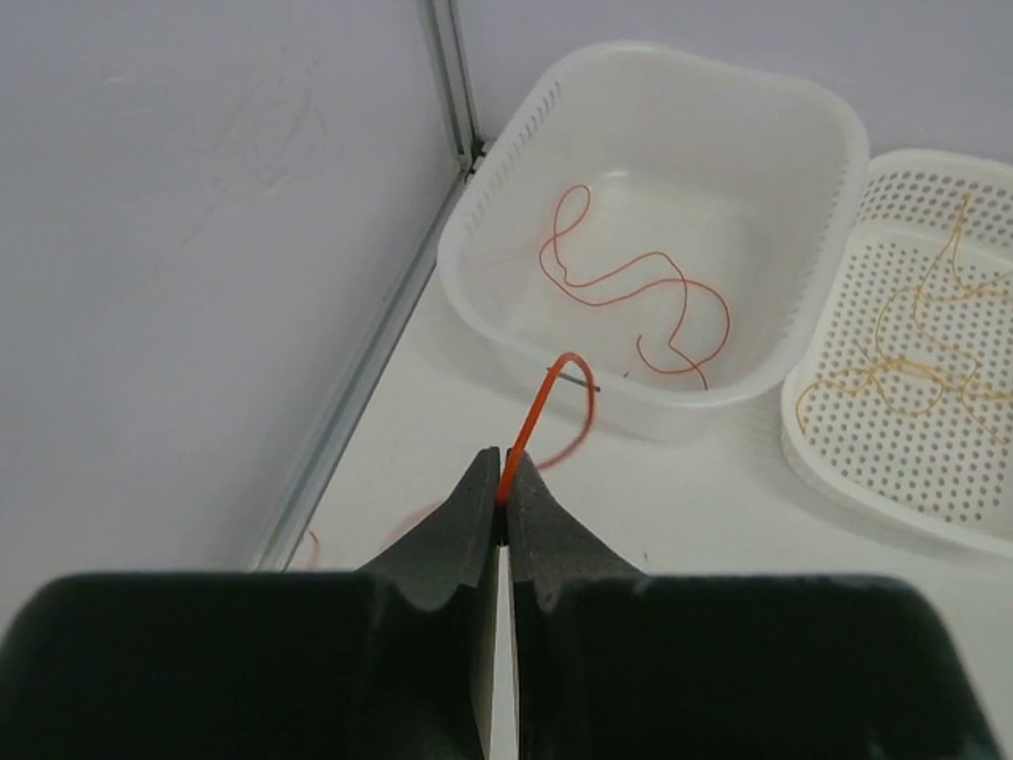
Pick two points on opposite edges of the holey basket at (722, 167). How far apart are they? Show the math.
Actual size ~ 29.1 cm
Edge pixels: (476, 174), (825, 294)
Size in pixels = sqrt((825 - 476)**2 + (294 - 174)**2) = 369 px
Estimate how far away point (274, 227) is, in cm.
49.6
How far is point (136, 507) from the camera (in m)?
0.44
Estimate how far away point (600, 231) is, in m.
0.67
